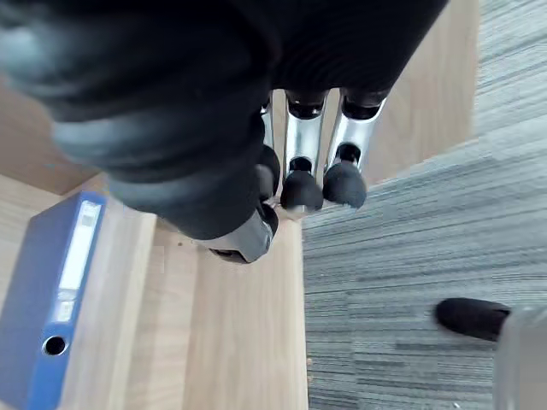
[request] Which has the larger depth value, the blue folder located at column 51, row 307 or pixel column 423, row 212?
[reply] pixel column 423, row 212
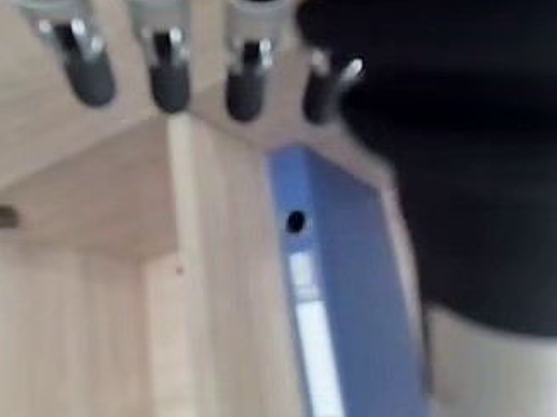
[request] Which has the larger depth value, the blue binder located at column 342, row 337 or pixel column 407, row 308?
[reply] pixel column 407, row 308
